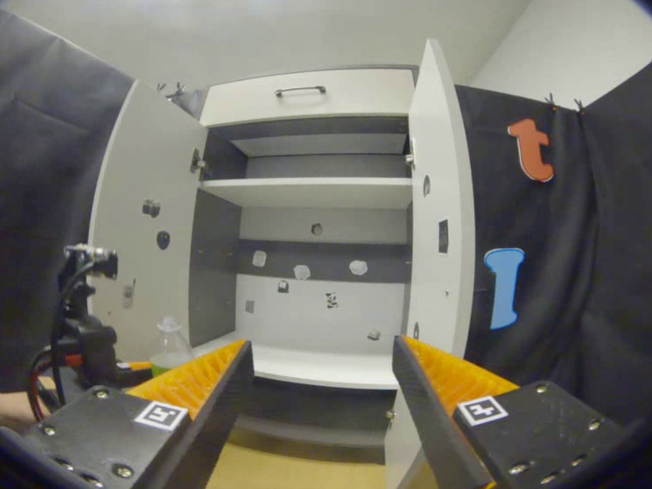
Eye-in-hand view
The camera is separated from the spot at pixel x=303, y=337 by 31.6 inches.
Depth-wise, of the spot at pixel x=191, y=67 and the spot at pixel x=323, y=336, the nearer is the spot at pixel x=323, y=336.
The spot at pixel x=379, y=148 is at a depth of 28.7 inches.
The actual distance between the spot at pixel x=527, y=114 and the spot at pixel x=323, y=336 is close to 46.8 inches.
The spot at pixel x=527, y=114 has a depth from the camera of 31.0 inches.
